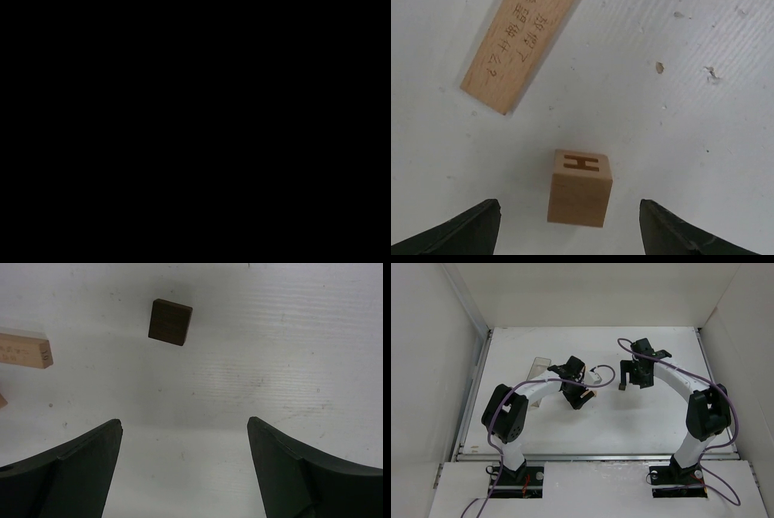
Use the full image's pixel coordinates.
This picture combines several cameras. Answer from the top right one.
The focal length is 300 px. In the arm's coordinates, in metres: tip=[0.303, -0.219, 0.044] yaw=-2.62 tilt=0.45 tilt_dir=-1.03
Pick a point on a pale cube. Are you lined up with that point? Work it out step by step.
Pale cube: pixel (579, 190)
Spot straight below the gripper: (567, 202)
Error right in the picture ≈ 0.006 m
Error up in the picture ≈ 0.007 m
Picture right, in the arm's axes = (cos(yaw), sin(yaw)) = (cos(-2.62), sin(-2.62)) = (-0.867, -0.498)
Picture up, in the arm's axes = (-sin(yaw), cos(yaw)) = (0.498, -0.867)
Move = error right × picture right + error up × picture up = 0.006 × (-0.867, -0.498) + 0.007 × (0.498, -0.867) = (-0.002, -0.009) m
New position = tip + move = (0.303, -0.219) + (-0.002, -0.009) = (0.301, -0.228) m
Length of the move = √((-0.002)² + (-0.009)²) = 0.009 m
Lined up (within 0.02 m)? 0.009 < 0.02, so yes
